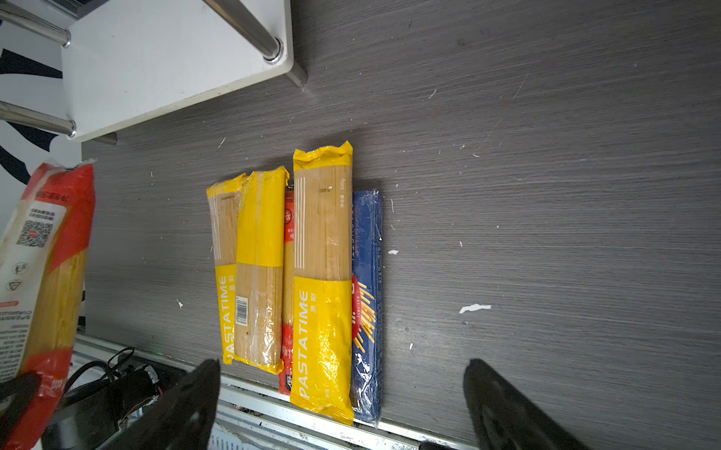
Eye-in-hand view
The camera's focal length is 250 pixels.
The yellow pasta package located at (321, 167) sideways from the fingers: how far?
Something like 37 mm to the left.
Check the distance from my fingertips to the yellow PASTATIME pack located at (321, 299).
212 mm.
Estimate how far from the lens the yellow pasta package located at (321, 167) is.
Approximately 309 mm.
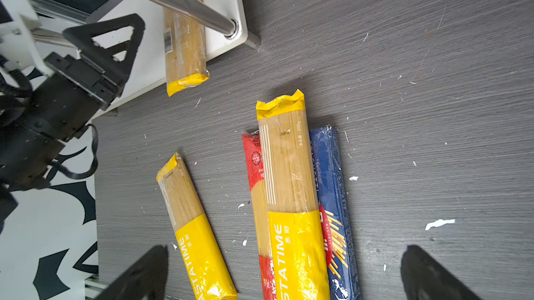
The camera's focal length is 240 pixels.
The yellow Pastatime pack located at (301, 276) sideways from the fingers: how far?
Something like 11 mm to the right.
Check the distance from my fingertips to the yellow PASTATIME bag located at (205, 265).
442 mm.
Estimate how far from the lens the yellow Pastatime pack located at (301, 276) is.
Approximately 322 mm.
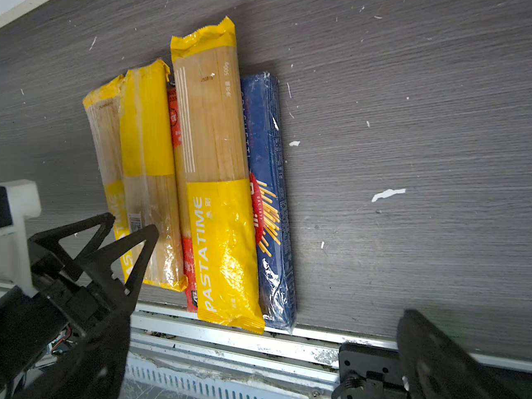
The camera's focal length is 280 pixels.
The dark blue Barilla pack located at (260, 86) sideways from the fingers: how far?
Something like 15 mm to the left.
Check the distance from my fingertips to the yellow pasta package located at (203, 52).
263 mm.
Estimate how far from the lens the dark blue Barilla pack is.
Approximately 298 mm.
